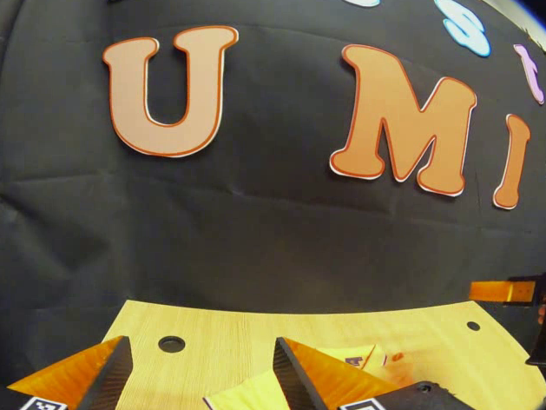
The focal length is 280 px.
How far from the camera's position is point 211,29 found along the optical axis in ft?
1.471

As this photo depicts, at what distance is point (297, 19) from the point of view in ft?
1.495

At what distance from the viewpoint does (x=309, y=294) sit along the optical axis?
2.182 feet

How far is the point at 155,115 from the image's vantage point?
20.72 inches

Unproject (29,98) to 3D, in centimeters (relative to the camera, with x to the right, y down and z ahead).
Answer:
(-53.0, -30.1, 40.7)

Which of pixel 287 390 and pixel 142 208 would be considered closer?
pixel 287 390

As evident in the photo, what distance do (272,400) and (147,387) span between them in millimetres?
223

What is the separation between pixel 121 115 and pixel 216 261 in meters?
0.442

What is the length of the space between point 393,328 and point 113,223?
0.777 meters

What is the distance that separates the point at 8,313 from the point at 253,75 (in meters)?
0.885

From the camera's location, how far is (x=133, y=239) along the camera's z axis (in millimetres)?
594

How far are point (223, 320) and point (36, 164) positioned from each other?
617mm

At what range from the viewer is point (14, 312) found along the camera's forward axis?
43.5cm

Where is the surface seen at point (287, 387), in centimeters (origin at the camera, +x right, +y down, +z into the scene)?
(1.4, 10.0, 10.9)

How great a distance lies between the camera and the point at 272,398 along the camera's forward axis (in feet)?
1.244

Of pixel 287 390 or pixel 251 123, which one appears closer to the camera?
pixel 287 390

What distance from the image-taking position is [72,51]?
1.414 ft

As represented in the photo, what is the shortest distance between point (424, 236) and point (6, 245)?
3.332ft

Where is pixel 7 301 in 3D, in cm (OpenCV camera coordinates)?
(-66.1, 28.0, 42.1)

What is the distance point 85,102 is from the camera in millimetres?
481

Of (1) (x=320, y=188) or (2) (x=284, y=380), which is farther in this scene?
(1) (x=320, y=188)
